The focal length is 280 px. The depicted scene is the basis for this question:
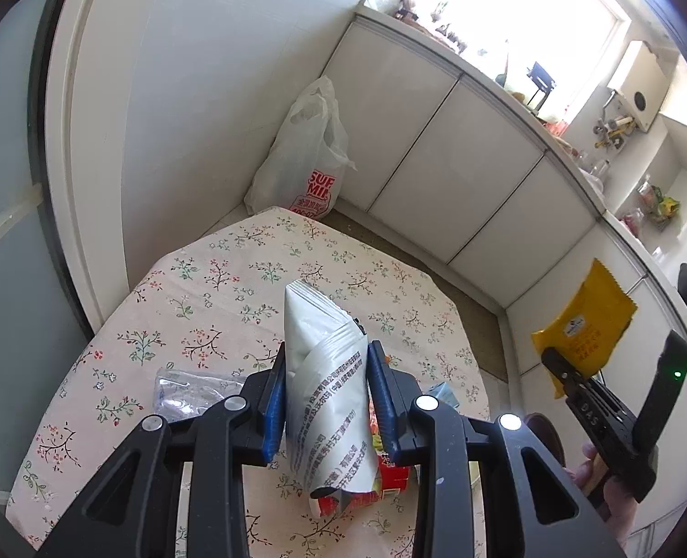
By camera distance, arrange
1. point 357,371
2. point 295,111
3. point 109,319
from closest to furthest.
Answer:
point 357,371
point 109,319
point 295,111

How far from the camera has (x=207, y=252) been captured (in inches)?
15.25

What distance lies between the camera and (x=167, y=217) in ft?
1.641

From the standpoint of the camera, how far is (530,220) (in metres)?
0.923

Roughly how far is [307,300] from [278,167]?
2.573ft

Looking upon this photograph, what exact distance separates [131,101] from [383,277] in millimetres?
525

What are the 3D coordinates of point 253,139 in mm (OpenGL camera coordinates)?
(-243, 386, -678)

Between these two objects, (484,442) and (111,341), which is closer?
(484,442)

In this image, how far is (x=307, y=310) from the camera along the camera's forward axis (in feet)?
0.375

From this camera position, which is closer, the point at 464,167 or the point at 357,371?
the point at 357,371

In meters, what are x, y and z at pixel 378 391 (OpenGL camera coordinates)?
(0.012, -0.038, -0.090)

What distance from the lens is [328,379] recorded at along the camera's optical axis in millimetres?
91

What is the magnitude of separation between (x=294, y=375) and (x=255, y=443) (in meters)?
0.033

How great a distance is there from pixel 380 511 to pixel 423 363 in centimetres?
25.6

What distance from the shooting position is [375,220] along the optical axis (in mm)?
1112

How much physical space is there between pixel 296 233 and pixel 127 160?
328 millimetres

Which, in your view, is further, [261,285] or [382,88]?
[382,88]

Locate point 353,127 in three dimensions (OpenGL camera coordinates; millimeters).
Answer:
(42, 532, -883)

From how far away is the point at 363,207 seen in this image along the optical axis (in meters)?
1.084

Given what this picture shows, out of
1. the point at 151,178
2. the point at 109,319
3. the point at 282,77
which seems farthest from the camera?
the point at 282,77

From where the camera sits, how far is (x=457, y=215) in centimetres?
100.5

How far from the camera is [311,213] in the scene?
918 millimetres

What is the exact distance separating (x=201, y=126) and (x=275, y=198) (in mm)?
415
